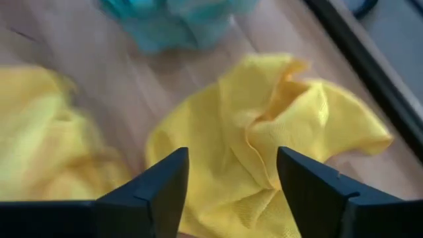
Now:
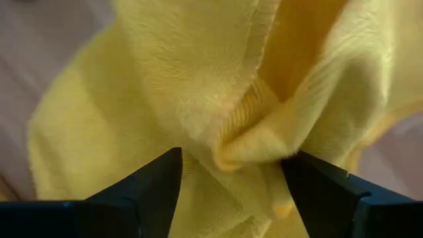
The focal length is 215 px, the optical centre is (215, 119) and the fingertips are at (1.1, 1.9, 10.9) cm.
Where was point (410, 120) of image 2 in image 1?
[343, 157]
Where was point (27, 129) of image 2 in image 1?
[147, 133]
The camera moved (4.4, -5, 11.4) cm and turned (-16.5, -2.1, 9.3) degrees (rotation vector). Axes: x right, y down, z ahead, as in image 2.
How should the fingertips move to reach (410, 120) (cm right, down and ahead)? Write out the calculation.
Match in image 1: (343, 157)
Lens distortion: small
Corrected for the turn = (343, 157) rotated by (16.5, 2.1, -9.3) degrees = (354, 73)
Parallax in x = 354 - 410 = -56 px
Pixels from centre = 354 - 215 = 139 px
Depth = (focal length × move right - pixels from centre × move ahead) / parallax = (215 × 4.4 - 139 × 11.4) / (-56) = (946 - 1584.6) / (-56) = -638.6 / (-56) = 11.4 cm
Right of the camera ≈ 10.5 cm
Down from the camera ≈ 0.1 cm
Offset = (right, down, depth) - fingertips = (10.5, 0.1, 11.4) - (1.1, 1.9, 10.9) = (9.4, -1.8, 0.5) cm
Would the fingertips close on that exact spot? no
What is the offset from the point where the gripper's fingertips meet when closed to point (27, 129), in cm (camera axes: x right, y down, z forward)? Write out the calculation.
Match in image 1: (147, 133)
Lens distortion: small
Corrected for the turn = (147, 133) rotated by (16.5, 2.1, -9.3) degrees = (153, 81)
Parallax in x = 153 - 27 = 126 px
Pixels from centre = 153 - 215 = -62 px
Depth = (focal length × move right - pixels from centre × move ahead) / parallax = (215 × 4.4 - (-62) × 11.4) / 126 = (946 - (-706.8)) / 126 = 1652.8 / 126 = 13.1 cm
Right of the camera ≈ -11.7 cm
Down from the camera ≈ 0.6 cm
Offset = (right, down, depth) - fingertips = (-11.7, 0.6, 13.1) - (1.1, 1.9, 10.9) = (-12.8, -1.3, 2.2) cm
Would the fingertips close on that exact spot? no
